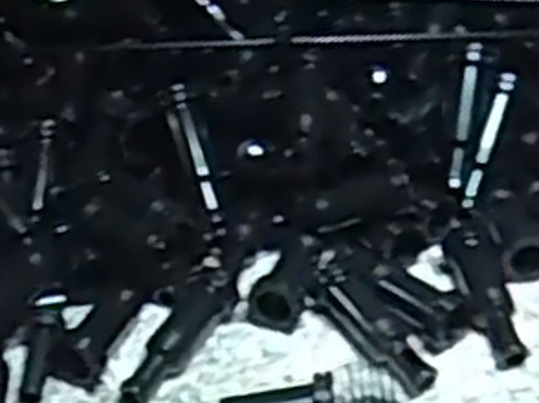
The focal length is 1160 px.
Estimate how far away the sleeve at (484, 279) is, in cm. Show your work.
Opposite edges: (454, 217), (523, 362)
Real span ~ 6.8 cm
Span in the image = sqrt((523 - 454)**2 + (362 - 217)**2) = 161 px
Depth = focal length * real span / span in the image = 1160 * 6.8 / 161 = 49.0 cm
